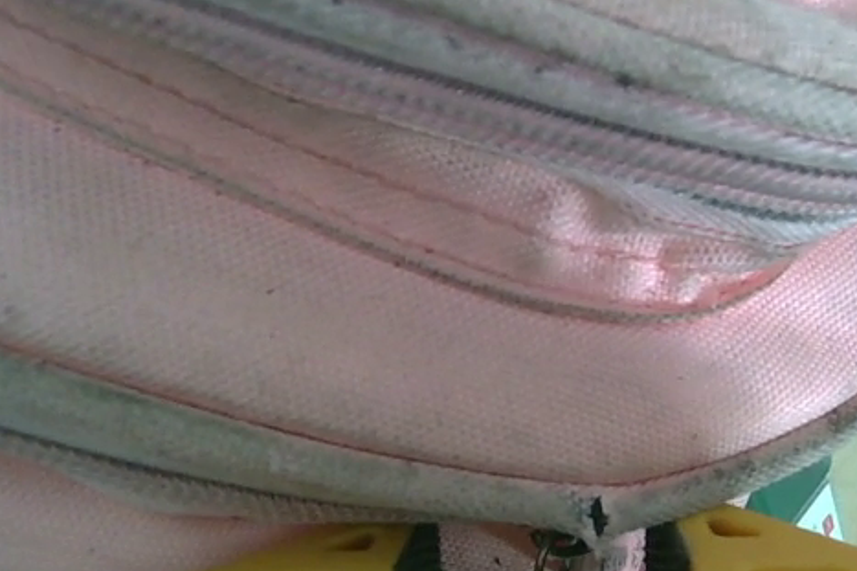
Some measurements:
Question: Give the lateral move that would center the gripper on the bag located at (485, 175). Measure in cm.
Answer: 0.5 centimetres left or so.

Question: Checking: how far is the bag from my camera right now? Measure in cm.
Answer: Close to 6.8 centimetres.

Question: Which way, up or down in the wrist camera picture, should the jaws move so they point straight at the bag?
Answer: In the picture, up.

